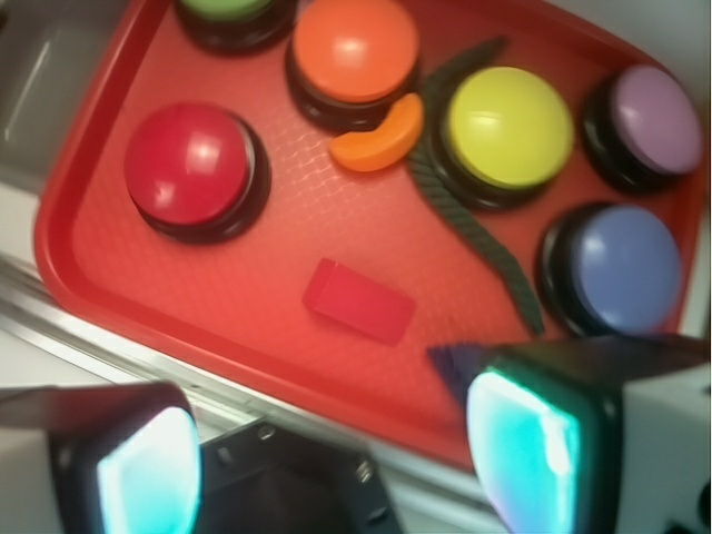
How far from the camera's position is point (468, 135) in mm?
200

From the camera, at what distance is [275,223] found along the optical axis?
0.23 m

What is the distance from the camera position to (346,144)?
0.22m

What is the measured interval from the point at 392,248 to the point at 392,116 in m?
0.08

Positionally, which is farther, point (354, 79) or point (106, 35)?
point (106, 35)

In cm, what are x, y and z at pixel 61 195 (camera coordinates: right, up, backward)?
(-17.4, 4.9, -22.0)

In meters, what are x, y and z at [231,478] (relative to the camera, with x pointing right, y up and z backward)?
(-0.061, -0.118, -0.204)

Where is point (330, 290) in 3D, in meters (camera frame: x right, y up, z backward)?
(-0.004, -0.010, -0.208)

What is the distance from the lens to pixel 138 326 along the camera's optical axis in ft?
0.71

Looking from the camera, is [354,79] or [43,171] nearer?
[354,79]

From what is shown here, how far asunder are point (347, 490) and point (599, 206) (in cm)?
22.5

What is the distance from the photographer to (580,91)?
237 millimetres

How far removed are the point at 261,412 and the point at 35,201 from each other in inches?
8.11

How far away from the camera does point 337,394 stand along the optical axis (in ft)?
0.72

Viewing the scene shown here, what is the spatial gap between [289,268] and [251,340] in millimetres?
50

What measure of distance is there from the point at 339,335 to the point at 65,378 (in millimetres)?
177

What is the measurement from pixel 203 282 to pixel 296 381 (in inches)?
3.30

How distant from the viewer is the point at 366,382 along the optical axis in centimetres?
22.4

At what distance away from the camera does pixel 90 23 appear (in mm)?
244

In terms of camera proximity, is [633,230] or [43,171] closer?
[633,230]

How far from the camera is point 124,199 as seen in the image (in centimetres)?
23.1
